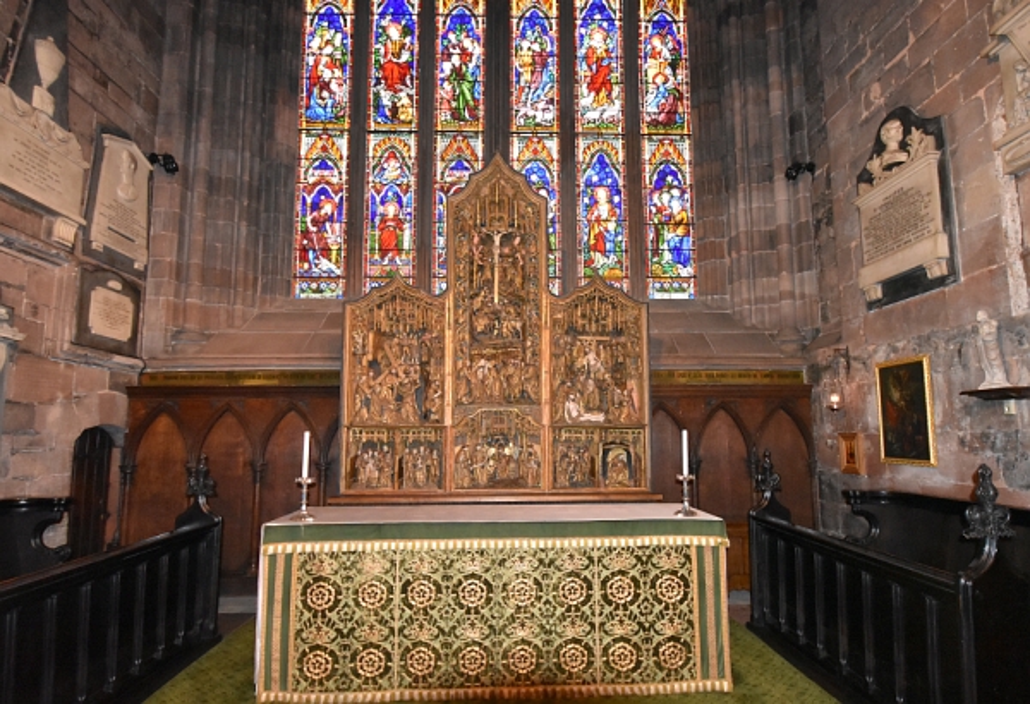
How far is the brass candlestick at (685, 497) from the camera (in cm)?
504.5
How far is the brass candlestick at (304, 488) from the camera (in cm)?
498.0
